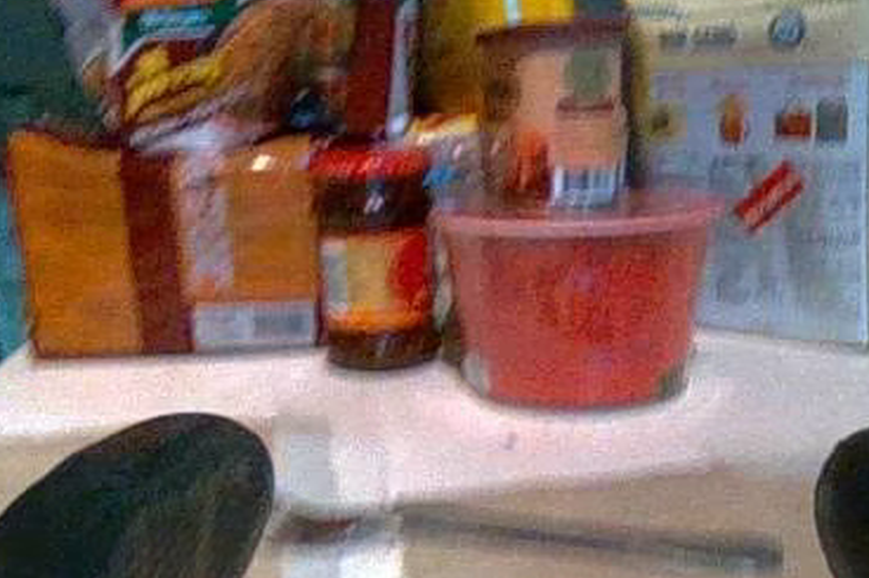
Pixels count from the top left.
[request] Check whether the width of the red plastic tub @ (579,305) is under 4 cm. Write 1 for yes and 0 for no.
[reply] 0
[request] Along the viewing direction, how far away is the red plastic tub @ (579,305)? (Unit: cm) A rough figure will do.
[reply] Approx. 38 cm.
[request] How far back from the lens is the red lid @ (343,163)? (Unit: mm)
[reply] Approx. 443 mm.
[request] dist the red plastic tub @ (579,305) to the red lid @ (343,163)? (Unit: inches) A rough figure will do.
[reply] Approx. 6 in.
